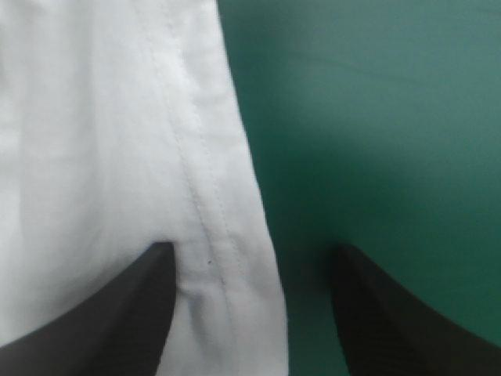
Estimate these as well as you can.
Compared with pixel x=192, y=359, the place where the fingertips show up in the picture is higher.
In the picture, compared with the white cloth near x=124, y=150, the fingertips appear lower.
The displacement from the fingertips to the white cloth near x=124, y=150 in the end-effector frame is 3.6 cm left, 4.1 cm up and 0.2 cm back.
